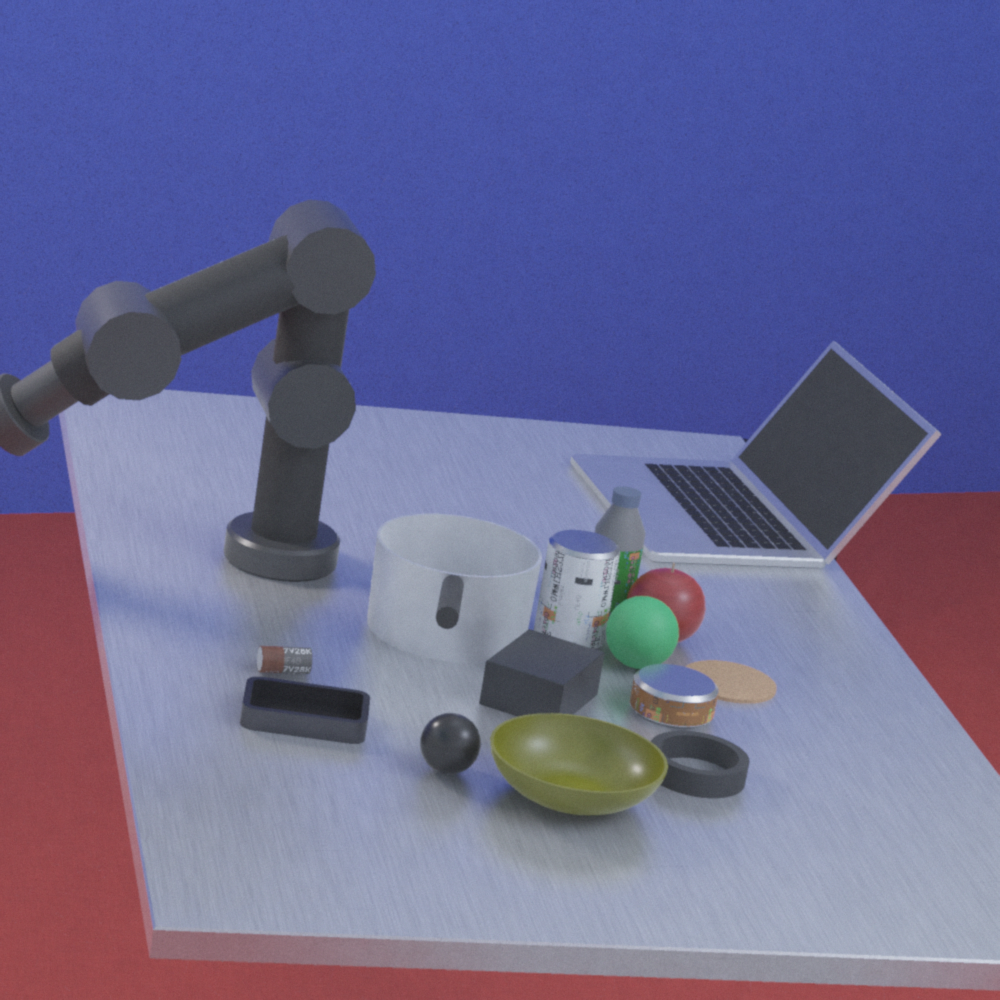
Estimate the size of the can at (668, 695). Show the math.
Actual span: about 8.2 cm
Edge pixels: (632, 688), (715, 704)
Span in the image = sqrt((715 - 632)^2 + (704 - 688)^2) = 85 px
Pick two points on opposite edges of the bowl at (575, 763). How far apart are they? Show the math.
Actual span: about 16.0 cm
Edge pixels: (491, 747), (661, 781)
Span in the image = sqrt((661 - 491)^2 + (781 - 747)^2) = 173 px
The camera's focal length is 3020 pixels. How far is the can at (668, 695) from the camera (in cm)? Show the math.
Distance = focal length * actual span / span in the image = 3020 * 8.2 / 85 = 291.3 cm
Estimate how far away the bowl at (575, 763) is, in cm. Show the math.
Distance = focal length * actual span / span in the image = 3020 * 16.0 / 173 = 279.3 cm
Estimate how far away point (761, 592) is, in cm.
335.2
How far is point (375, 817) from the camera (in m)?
2.682
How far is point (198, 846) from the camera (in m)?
2.579
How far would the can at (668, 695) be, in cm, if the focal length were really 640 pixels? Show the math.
Distance = focal length * actual span / span in the image = 640 * 8.2 / 85 = 61.7 cm
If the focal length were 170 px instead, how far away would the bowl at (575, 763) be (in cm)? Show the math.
Distance = focal length * actual span / span in the image = 170 * 16.0 / 173 = 15.7 cm
